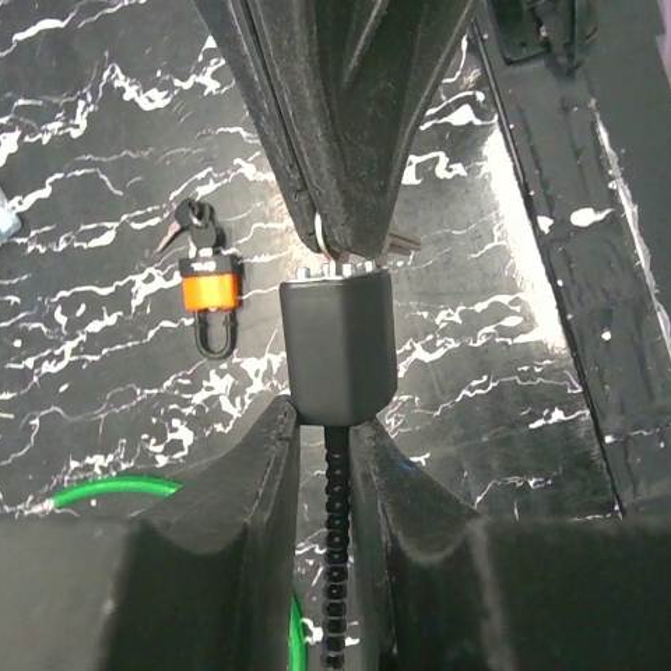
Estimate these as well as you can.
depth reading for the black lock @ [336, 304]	12.2 centimeters.
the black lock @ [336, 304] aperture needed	2.3 centimeters.
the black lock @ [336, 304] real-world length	3.3 centimeters.
